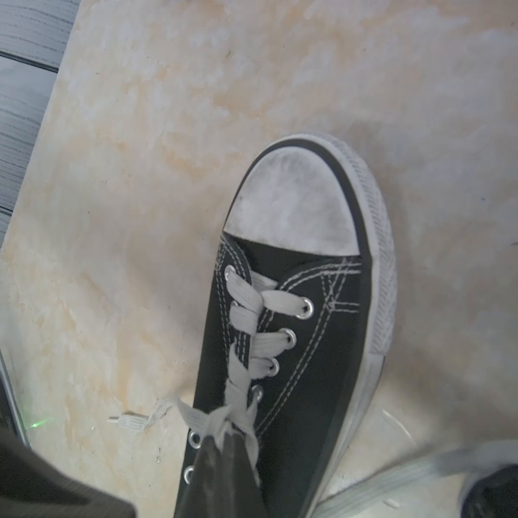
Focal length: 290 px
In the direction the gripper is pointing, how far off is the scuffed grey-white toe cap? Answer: 61 millimeters
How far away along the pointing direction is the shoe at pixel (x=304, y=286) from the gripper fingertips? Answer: 43 millimeters
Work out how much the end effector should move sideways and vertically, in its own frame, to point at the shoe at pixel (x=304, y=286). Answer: 33 millimeters to the right; 30 millimeters up
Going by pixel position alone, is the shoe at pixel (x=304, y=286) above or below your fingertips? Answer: above
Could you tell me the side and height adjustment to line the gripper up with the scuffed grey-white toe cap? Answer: 28 millimeters to the right; 54 millimeters up
